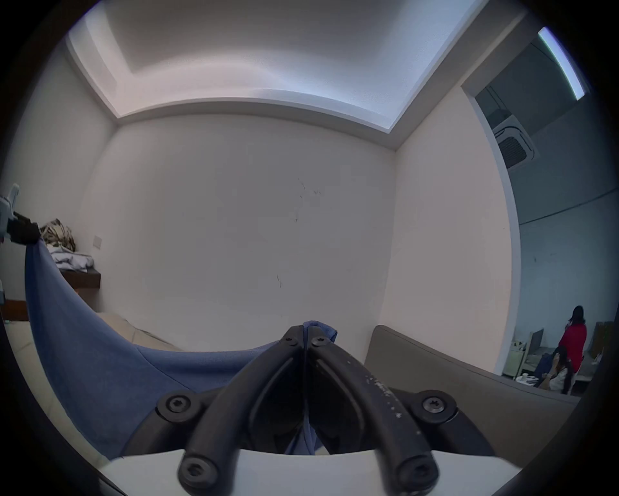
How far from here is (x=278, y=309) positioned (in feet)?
3.424

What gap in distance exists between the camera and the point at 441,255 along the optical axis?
69.4 cm

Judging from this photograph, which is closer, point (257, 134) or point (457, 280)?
point (457, 280)

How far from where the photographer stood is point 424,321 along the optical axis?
693 mm

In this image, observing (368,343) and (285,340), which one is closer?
(285,340)

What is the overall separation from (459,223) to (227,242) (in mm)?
1243

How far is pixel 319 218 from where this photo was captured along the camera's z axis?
1.150 metres

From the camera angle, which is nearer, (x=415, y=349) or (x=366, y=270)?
(x=415, y=349)

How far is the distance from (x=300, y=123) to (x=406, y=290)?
4.661 ft

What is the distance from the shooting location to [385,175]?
1.259 m

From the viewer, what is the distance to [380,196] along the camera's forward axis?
1225mm

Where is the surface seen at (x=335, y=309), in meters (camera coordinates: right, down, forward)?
(0.155, 0.371, 1.078)

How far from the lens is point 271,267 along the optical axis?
42.34 inches

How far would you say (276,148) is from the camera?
1195 millimetres

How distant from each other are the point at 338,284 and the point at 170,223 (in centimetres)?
122.3

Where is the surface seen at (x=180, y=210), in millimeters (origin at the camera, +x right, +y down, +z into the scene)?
(-905, -269, 1055)

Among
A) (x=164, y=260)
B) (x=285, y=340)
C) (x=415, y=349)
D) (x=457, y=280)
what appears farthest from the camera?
(x=164, y=260)

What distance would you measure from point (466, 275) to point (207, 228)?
139.2 centimetres

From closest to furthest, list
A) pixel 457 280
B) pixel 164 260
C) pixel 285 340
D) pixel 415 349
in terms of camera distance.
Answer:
pixel 285 340
pixel 457 280
pixel 415 349
pixel 164 260

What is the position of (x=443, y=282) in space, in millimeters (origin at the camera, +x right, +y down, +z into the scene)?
(575, 145, 643)

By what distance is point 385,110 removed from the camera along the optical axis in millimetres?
1275

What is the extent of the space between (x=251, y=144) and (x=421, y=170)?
3.910ft

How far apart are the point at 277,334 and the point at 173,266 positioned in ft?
2.683
